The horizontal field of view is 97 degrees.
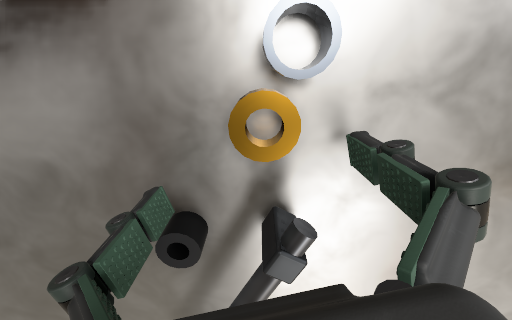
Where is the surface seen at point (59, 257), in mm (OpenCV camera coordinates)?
(-201, 100, 233)

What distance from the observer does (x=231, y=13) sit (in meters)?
0.151

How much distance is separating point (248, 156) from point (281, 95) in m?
0.049

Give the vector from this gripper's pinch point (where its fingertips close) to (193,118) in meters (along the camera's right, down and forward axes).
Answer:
(-0.048, -0.044, 0.008)

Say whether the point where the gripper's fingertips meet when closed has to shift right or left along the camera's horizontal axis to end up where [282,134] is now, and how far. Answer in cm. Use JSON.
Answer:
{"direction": "right", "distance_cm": 2.0}

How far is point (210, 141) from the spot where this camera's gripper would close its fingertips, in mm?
47

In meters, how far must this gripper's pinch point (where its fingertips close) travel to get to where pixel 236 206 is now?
0.052

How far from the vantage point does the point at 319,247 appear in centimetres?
22.4

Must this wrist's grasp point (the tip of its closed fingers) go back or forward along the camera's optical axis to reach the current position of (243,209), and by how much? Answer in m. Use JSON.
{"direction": "forward", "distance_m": 0.039}

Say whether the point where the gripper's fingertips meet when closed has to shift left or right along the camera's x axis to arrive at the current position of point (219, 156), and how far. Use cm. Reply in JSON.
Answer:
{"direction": "left", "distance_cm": 3.0}

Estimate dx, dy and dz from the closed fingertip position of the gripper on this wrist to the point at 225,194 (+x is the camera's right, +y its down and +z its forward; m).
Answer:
(-0.027, 0.019, 0.033)

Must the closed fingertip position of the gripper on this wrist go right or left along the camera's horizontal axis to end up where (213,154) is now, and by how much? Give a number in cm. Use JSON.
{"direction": "left", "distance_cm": 3.5}

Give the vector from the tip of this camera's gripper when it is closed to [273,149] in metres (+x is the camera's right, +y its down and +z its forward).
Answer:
(0.013, -0.019, -0.003)

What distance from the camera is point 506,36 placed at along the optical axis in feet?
0.505

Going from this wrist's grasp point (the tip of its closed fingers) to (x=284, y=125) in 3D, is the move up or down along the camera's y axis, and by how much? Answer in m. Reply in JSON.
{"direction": "up", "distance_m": 0.036}

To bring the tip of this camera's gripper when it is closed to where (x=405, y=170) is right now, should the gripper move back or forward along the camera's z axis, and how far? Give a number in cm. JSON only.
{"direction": "back", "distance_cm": 6.9}

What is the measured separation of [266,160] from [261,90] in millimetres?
50

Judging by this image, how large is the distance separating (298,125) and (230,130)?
0.158 feet

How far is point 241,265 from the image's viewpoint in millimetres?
234

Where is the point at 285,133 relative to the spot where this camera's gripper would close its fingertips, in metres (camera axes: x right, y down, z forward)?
(0.022, -0.030, -0.007)
